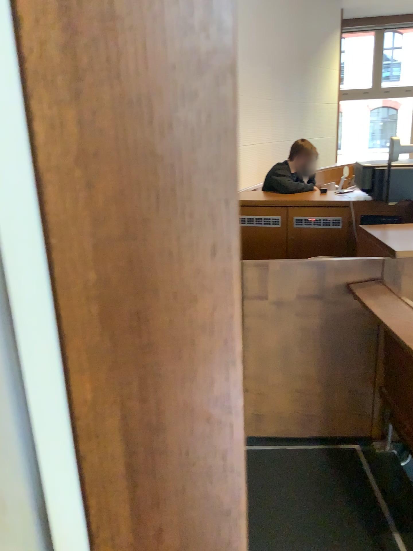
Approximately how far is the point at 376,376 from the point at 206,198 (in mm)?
1937

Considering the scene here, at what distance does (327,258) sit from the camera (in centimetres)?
191

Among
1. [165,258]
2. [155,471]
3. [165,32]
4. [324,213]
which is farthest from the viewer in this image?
[324,213]

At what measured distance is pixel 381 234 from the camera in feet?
7.19

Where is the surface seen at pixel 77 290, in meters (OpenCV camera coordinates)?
(-0.07, 0.01, 0.27)

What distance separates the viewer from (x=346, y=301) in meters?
1.92

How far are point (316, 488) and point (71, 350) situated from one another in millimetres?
1803

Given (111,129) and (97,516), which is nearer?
(111,129)

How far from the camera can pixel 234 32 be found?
247 mm

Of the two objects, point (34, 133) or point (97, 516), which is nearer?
point (34, 133)

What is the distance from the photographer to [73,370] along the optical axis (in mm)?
289

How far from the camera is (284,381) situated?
2037mm

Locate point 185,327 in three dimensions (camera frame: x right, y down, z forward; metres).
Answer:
(-0.01, 0.04, 0.28)

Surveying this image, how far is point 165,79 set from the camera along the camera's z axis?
0.24m

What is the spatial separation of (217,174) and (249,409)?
1983mm

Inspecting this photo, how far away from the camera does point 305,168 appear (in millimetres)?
3844

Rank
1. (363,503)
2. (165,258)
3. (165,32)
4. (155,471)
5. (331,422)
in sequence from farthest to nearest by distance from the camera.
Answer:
1. (331,422)
2. (363,503)
3. (155,471)
4. (165,258)
5. (165,32)

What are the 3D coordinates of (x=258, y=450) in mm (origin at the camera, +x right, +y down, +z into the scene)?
(237, 813, 2066)

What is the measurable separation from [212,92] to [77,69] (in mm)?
71

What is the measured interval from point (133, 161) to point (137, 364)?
12 cm

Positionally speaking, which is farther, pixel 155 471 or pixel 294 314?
pixel 294 314

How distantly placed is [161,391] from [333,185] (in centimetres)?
341

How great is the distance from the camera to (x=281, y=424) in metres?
2.11
